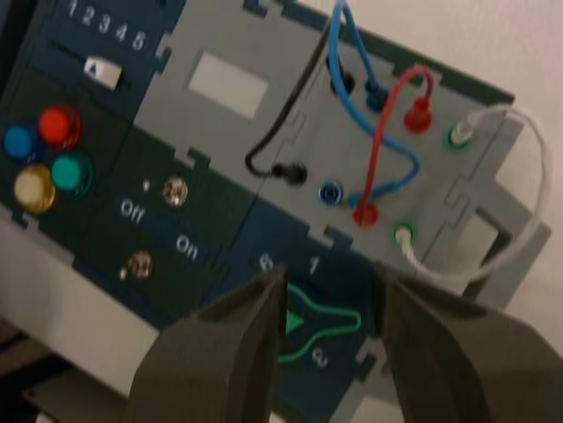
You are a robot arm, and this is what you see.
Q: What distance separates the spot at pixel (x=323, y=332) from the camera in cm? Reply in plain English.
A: It's about 19.1 cm away.
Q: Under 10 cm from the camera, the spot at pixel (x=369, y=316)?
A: no
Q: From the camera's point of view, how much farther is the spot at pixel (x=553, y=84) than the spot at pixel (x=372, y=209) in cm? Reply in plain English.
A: Looks like 4.6 cm.
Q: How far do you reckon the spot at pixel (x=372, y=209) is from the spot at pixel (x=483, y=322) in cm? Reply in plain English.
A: They're about 12.1 cm apart.
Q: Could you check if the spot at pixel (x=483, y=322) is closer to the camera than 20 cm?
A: yes
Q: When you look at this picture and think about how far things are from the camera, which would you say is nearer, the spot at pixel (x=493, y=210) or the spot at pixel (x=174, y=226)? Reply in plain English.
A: The spot at pixel (x=493, y=210) is nearer.
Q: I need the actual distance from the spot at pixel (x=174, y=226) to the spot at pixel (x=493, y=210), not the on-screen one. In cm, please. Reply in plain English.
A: My estimate is 18.6 cm.
